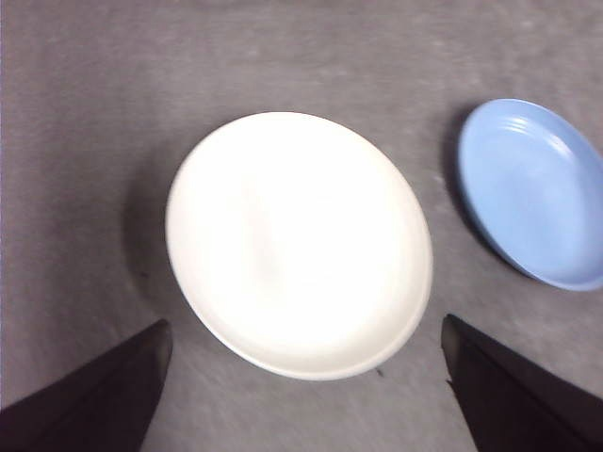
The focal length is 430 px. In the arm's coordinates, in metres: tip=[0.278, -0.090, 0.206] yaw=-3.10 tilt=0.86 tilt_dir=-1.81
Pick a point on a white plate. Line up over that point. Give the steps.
White plate: pixel (298, 235)
Going straight down, the gripper lands at: (224, 390)
Offset right in the image: about 0.048 m
Offset up in the image: about 0.115 m
Image right, in the arm's axes = (cos(yaw), sin(yaw)) = (cos(-3.10), sin(-3.10)) = (-0.999, -0.042)
Image up, in the arm's axes = (-sin(yaw), cos(yaw)) = (0.042, -0.999)
Move = offset right * image right + offset up * image up = 0.048 * (-0.999, -0.042) + 0.115 * (0.042, -0.999) = (-0.043, -0.117) m
Target = tip + move = (0.278, -0.090) + (-0.043, -0.117) = (0.235, -0.207) m
Distance to move = sqrt((-0.043)^2 + (-0.117)^2) = 0.125 m
Lined up already (within 0.02 m)? 0.125 >= 0.02, so no
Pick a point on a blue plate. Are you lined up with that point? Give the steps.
Blue plate: pixel (530, 173)
Going straight down, the gripper lands at: (224, 390)
Offset right in the image: about 0.300 m
Offset up in the image: about 0.219 m
Image right, in the arm's axes = (cos(yaw), sin(yaw)) = (cos(-3.10), sin(-3.10)) = (-0.999, -0.042)
Image up, in the arm's axes = (-sin(yaw), cos(yaw)) = (0.042, -0.999)
Move = offset right * image right + offset up * image up = 0.300 * (-0.999, -0.042) + 0.219 * (0.042, -0.999) = (-0.291, -0.231) m
Target = tip + move = (0.278, -0.090) + (-0.291, -0.231) = (-0.013, -0.321) m
Distance to move = sqrt((-0.291)^2 + (-0.231)^2) = 0.372 m
Lined up (within 0.02 m)? 0.372 >= 0.02, so no
